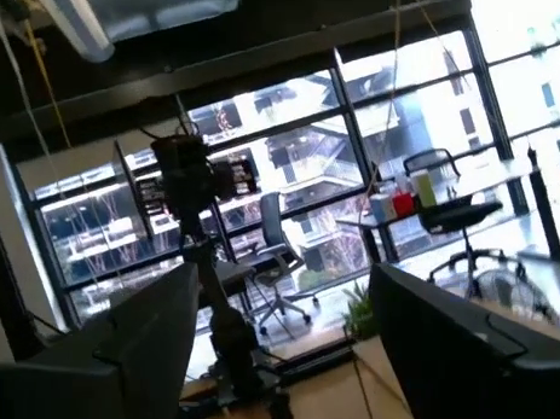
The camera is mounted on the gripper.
Straight-line distance, the spot at column 450, row 111 to the small green plant near column 358, row 309?
1) 412 cm 2) 833 cm 3) 3395 cm 4) 1681 cm
1) 412 cm
Am I right that the office chair near column 276, row 265 is closer to the camera than the small green plant near column 358, row 309, or not?
1) Yes 2) No
2) No
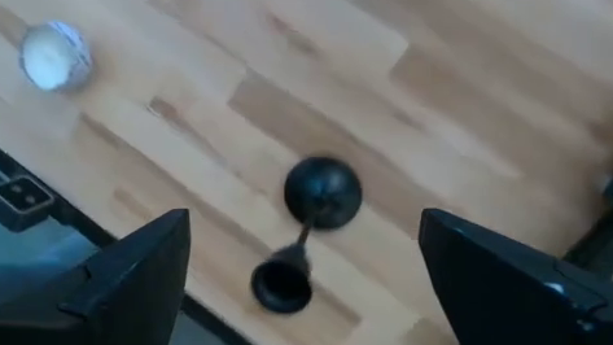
Straight-line distance, the spot at column 20, row 81 to the pale round cup near column 53, row 55?
1) 16 cm 2) 8 cm
2) 8 cm
